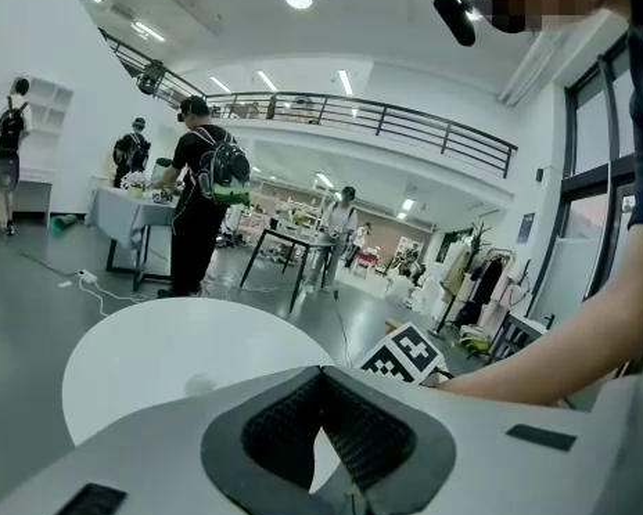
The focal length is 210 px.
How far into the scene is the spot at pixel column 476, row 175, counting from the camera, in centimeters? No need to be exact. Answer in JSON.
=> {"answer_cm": 339}
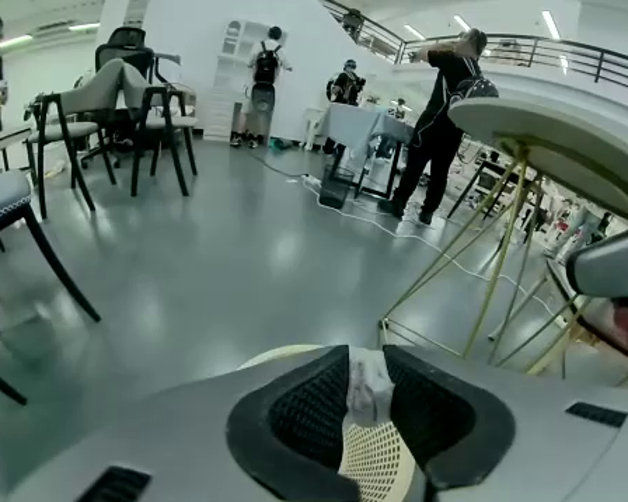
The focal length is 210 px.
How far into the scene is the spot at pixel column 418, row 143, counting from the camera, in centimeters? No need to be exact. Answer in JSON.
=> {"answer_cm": 148}
